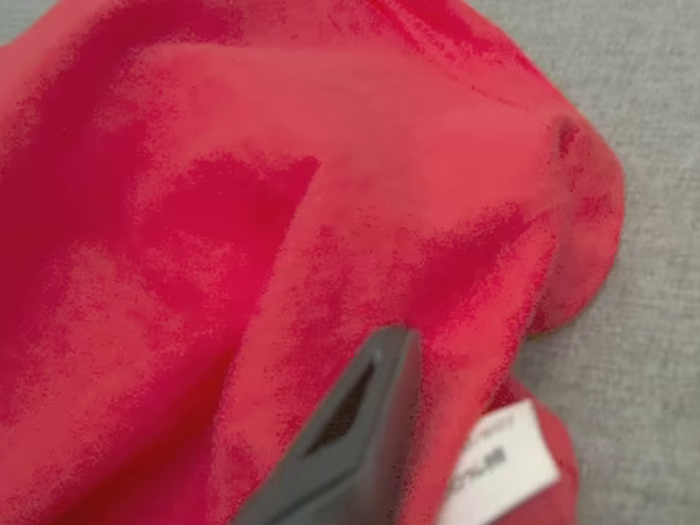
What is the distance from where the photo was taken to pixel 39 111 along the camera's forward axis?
0.413 feet

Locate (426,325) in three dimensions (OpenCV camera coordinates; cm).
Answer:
(1.0, 0.9, 11.2)

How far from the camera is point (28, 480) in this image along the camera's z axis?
0.108m

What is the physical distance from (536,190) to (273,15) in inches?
2.50

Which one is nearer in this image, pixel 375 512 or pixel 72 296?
pixel 375 512

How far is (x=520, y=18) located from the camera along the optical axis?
194 millimetres

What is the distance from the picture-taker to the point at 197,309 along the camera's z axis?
0.399 feet

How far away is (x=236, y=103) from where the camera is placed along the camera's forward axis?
128 mm

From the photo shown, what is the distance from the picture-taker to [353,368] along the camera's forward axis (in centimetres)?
9.7

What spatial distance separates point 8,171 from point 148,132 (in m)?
0.019

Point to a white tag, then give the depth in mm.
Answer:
(492, 475), 93 mm

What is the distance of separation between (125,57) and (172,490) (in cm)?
6.5

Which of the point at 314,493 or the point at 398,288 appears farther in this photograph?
the point at 398,288

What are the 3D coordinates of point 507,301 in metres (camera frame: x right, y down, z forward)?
(0.021, 0.005, 0.110)

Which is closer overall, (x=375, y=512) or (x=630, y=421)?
(x=375, y=512)

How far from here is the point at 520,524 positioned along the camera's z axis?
0.298 ft

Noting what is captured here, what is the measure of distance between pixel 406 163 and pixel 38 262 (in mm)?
51

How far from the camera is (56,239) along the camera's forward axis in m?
0.125
